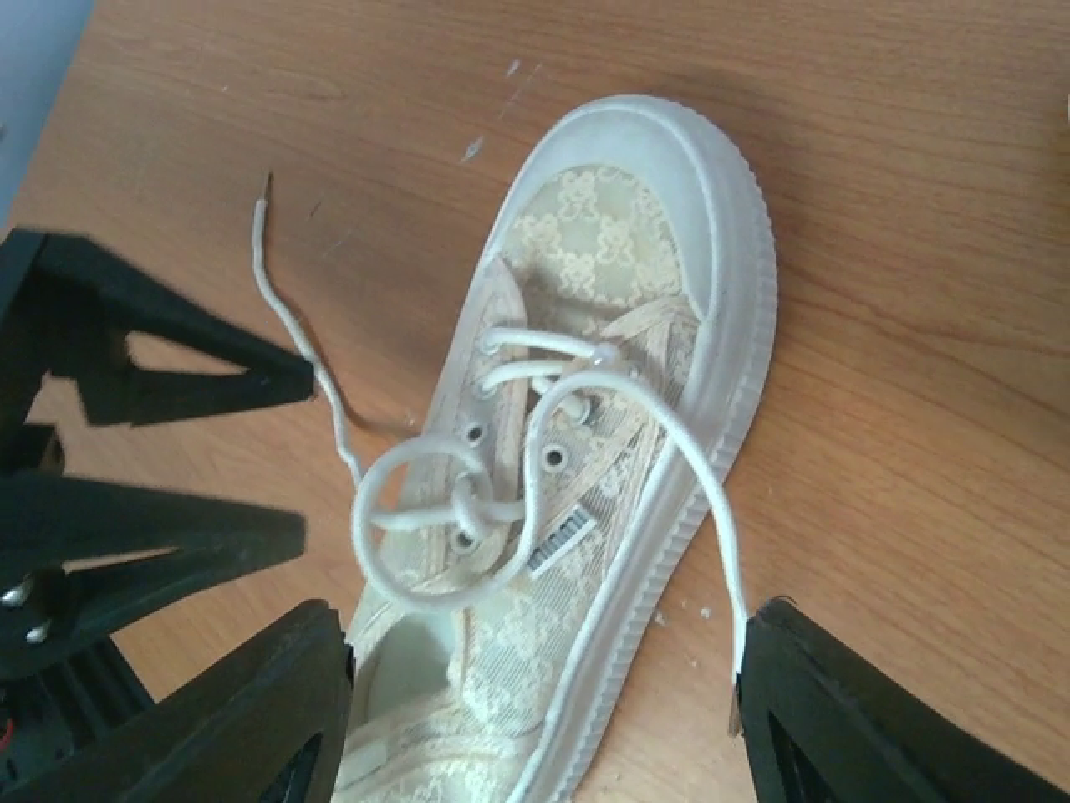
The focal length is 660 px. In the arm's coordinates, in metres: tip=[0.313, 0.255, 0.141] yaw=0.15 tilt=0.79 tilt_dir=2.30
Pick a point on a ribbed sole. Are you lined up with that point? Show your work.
Ribbed sole: at (585, 703)
Going straight down, the gripper lands at: (736, 581)
Gap right in the image ≈ -0.045 m
Gap up in the image ≈ -0.039 m
Image right, in the arm's axes = (cos(yaw), sin(yaw)) = (cos(0.15), sin(0.15)) = (0.989, 0.149)
Image up, in the arm's axes = (-sin(yaw), cos(yaw)) = (-0.149, 0.989)
Move = gap right × image right + gap up × image up = -0.045 × (0.989, 0.149) + (-0.039) × (-0.149, 0.989) = (-0.039, -0.045) m
Goal = tip + move = (0.313, 0.255) + (-0.039, -0.045) = (0.274, 0.210) m
Length of the move = √((-0.039)² + (-0.045)²) = 0.060 m
Lined up (within 0.02 m)? 0.060 ≥ 0.02, so no
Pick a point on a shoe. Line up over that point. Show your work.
Shoe: at (574, 452)
Going straight down, the gripper lands at: (736, 581)
Gap right in the image ≈ -0.037 m
Gap up in the image ≈ 0.037 m
Image right, in the arm's axes = (cos(yaw), sin(yaw)) = (cos(0.15), sin(0.15)) = (0.989, 0.149)
Image up, in the arm's axes = (-sin(yaw), cos(yaw)) = (-0.149, 0.989)
Move = gap right × image right + gap up × image up = -0.037 × (0.989, 0.149) + 0.037 × (-0.149, 0.989) = (-0.042, 0.031) m
Goal = tip + move = (0.313, 0.255) + (-0.042, 0.031) = (0.271, 0.286) m
Length of the move = √((-0.042)² + 0.031²) = 0.052 m
Lined up before the move (within 0.02 m)? 0.052 ≥ 0.02, so no
